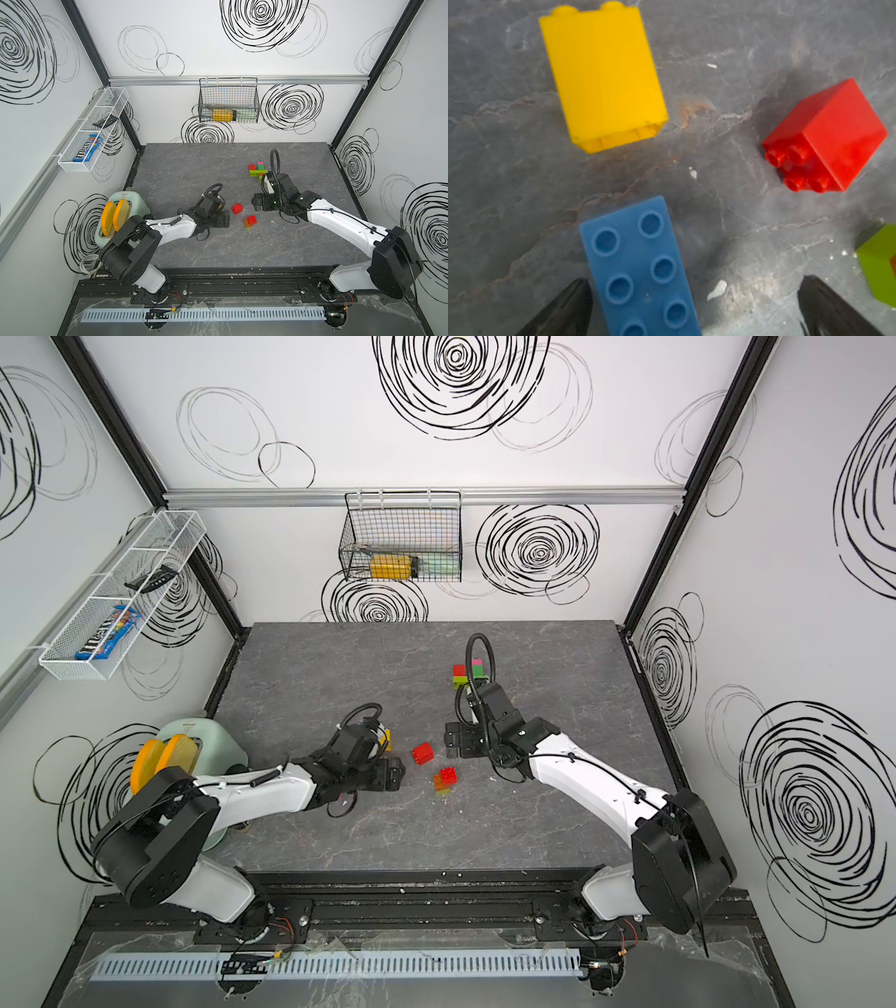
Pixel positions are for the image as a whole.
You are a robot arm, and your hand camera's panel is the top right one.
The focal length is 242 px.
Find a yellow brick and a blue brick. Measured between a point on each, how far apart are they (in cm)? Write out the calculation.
Yellow brick: pixel (604, 76), depth ≈ 8.1 cm
Blue brick: pixel (645, 285), depth ≈ 8.1 cm
Offset across the image ≈ 6.7 cm
Depth offset = 8.1 − 8.1 = 0.0 cm
Total distance = √(offset across the image² + depth offset²) = √(6.7² + 0.0²) = 6.7 cm
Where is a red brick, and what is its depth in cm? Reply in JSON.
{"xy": [828, 136], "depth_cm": 10.5}
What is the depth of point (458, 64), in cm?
9.6
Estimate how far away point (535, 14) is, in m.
0.105
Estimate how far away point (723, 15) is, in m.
0.130
